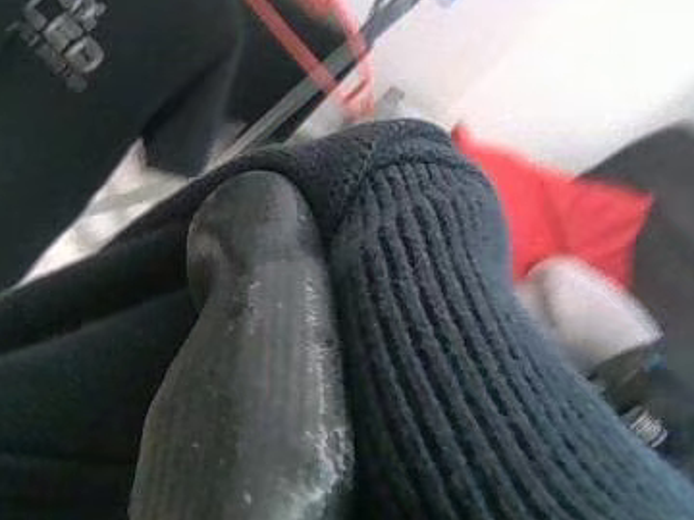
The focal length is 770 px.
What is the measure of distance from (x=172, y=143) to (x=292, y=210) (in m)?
0.79

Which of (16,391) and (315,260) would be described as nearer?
(315,260)

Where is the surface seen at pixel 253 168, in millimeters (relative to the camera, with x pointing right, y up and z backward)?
(-13, 13, -105)

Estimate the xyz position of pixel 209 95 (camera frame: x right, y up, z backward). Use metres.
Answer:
(-0.150, 0.178, -0.818)

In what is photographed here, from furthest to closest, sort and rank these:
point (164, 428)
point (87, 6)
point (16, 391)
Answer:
point (87, 6), point (16, 391), point (164, 428)

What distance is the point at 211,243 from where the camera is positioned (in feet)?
0.29

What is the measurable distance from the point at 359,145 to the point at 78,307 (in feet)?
0.17

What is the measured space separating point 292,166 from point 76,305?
0.04 m

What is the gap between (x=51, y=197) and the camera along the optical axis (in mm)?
890

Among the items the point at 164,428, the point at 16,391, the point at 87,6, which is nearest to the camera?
the point at 164,428

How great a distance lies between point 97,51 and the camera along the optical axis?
0.80 m

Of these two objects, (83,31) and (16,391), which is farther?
(83,31)

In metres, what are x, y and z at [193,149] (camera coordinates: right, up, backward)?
(-0.169, 0.122, -0.835)

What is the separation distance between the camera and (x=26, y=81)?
820mm

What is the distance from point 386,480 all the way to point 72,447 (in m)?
0.05

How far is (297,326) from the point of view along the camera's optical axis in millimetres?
68

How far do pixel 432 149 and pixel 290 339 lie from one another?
0.118 ft

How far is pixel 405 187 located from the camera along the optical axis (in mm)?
85

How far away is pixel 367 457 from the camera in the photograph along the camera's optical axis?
6.4 cm

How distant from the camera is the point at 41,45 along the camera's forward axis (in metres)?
0.80

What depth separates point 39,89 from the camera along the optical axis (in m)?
0.82

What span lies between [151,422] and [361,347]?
1.9cm
